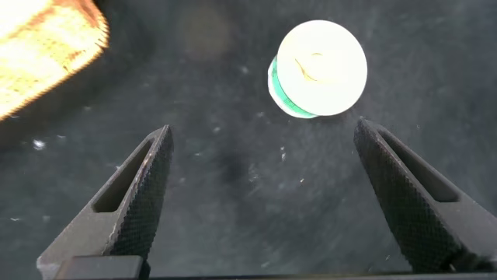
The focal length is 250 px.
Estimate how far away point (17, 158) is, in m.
0.172
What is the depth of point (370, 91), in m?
0.218
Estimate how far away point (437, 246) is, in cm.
7.0
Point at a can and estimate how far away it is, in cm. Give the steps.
Location: (318, 68)
Opposite edges: (278, 51), (361, 93)
Size in pixels = sqrt((361 - 278)^2 + (93 - 51)^2) = 93 px
Real size: about 6.6 cm
Distance from the camera = focal length * real size / size in pixels = 250 * 6.6 / 93 = 17.7 cm
